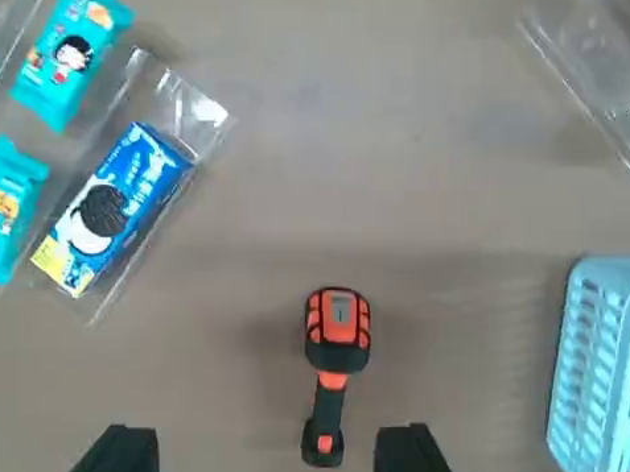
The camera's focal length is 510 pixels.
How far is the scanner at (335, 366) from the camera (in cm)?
57.3
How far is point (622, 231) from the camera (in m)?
0.582
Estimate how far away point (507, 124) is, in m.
0.556
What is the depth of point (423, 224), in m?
0.582
